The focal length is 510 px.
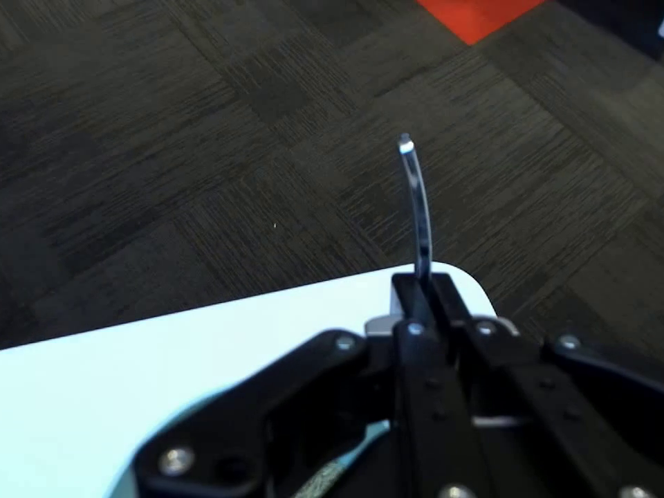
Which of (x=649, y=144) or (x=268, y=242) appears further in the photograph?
(x=649, y=144)

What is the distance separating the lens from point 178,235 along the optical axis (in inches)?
42.43

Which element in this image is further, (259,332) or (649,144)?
(649,144)

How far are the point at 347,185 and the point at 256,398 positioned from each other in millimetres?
1105

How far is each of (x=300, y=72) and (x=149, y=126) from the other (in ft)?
1.347

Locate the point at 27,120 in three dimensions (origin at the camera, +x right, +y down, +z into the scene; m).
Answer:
(-0.699, -0.295, 1.161)

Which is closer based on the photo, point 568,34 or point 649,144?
point 649,144

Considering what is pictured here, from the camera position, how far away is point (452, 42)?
4.761 feet

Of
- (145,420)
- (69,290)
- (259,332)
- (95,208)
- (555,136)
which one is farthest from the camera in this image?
(555,136)

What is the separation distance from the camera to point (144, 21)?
1.341 m

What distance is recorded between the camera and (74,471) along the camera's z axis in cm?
27.7

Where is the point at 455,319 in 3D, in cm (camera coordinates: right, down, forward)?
(3.3, 1.9, 13.6)

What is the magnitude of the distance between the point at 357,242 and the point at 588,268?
1.764 ft

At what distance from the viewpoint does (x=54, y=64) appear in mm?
1242

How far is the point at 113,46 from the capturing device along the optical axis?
129.1cm

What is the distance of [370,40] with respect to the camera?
141.7cm

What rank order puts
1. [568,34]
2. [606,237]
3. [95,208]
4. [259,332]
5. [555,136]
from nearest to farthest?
1. [259,332]
2. [95,208]
3. [606,237]
4. [555,136]
5. [568,34]

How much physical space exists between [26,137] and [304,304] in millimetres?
1082

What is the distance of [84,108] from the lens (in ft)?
3.922

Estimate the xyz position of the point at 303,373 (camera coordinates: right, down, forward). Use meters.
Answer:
(-0.006, 0.027, 0.108)

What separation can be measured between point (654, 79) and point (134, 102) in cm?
144.0

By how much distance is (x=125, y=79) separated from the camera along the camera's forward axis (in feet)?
4.096

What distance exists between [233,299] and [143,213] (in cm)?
28.0
